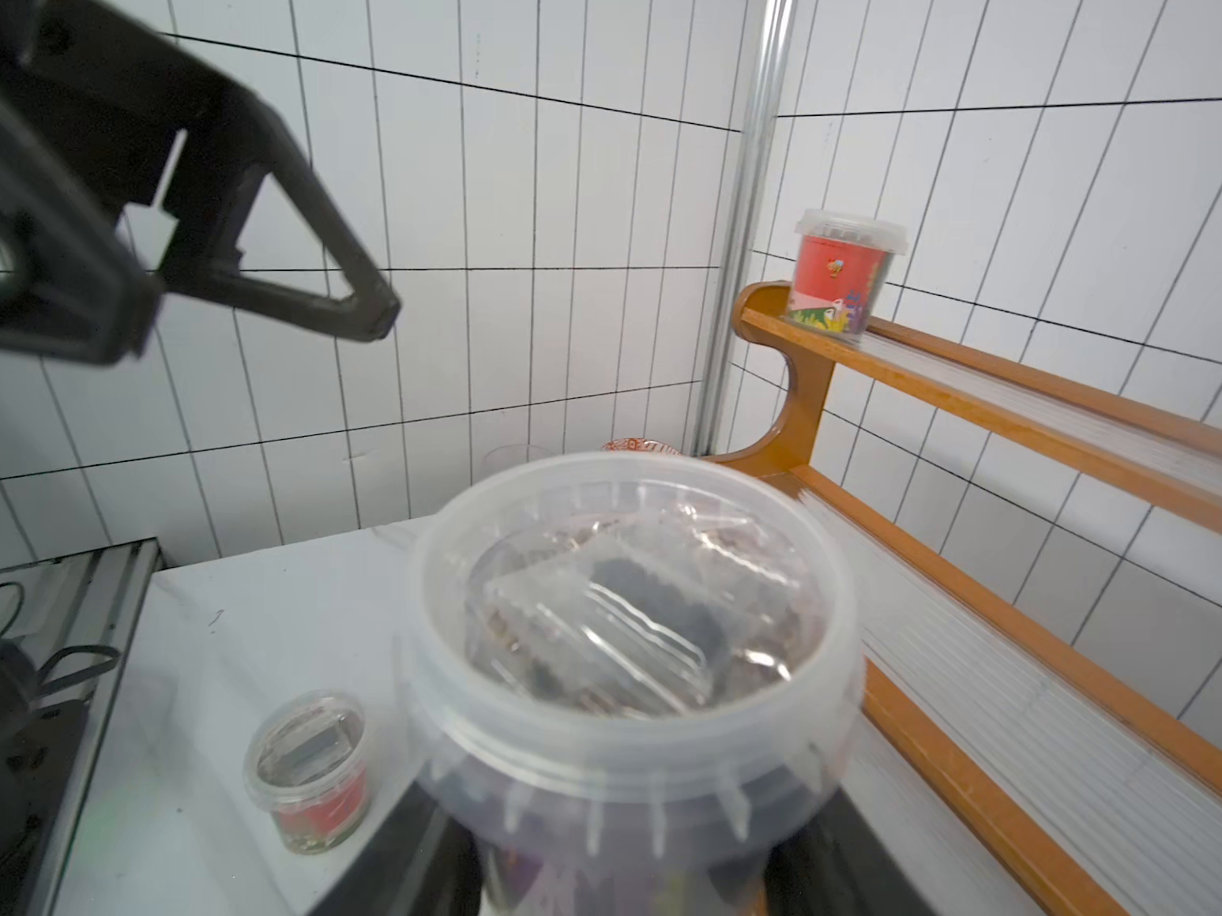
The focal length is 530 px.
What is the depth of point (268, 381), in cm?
55.9
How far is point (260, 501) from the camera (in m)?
0.60
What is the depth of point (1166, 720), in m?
0.27
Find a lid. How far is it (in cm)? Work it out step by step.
Location: (869, 233)
Endpoints: (800, 219), (907, 240)
Apparent size = √((907 - 800)² + (240 - 219)²) = 109 px
Actual size ≈ 6.6 cm
Depth = focal length × actual size / apparent size = 530 × 6.6 / 109 = 32.1 cm
